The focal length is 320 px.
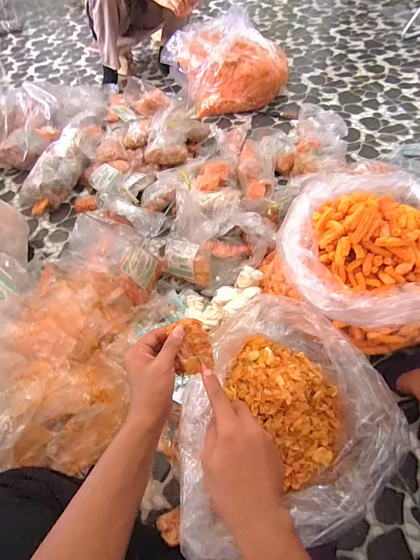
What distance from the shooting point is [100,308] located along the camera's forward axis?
753 mm

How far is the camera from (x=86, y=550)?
0.327 meters

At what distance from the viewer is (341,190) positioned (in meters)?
0.720

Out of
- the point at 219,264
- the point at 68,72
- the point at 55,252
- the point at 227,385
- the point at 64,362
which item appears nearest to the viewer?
the point at 227,385

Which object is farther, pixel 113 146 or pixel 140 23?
pixel 140 23

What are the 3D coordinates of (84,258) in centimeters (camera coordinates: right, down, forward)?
(-30.3, -5.3, 76.1)

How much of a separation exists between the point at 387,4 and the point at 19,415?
2.560 m

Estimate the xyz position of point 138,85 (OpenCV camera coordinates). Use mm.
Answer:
(-242, -656, 1054)

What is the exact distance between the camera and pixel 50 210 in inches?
41.38

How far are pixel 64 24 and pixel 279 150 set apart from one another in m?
1.956

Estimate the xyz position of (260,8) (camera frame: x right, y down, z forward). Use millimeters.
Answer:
(308, -1659, 1897)

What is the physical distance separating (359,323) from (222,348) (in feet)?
0.762

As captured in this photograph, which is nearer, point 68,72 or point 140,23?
point 140,23

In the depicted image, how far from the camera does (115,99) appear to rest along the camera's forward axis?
1.360 metres

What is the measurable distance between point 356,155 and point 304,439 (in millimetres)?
982

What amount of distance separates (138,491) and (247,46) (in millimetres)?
1389

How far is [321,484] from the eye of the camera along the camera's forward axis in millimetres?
499

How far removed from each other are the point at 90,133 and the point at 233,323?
3.101ft

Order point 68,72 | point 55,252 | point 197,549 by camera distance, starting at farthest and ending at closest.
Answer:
1. point 68,72
2. point 55,252
3. point 197,549

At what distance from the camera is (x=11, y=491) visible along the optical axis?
523mm

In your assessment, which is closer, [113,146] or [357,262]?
[357,262]

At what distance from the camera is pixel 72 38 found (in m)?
1.867

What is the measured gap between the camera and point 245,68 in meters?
1.150
